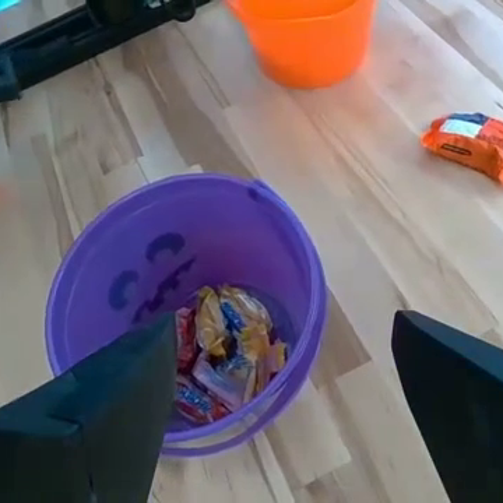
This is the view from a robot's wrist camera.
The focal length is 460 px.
In the direction the gripper is pointing, how far off is the orange-wrapped candy seen at (x=470, y=139)?
A: 82.6 centimetres
B: 56.4 centimetres
C: 26.3 centimetres
D: 38.5 centimetres
C: 26.3 centimetres
Compute the x-y correction (tool frame, no approach) needed to point the gripper at the orange-wrapped candy seen at (x=470, y=139).
A: right 15.7 centimetres, then up 1.6 centimetres
B: left 15.7 centimetres, then up 1.6 centimetres
A: right 15.7 centimetres, then up 1.6 centimetres
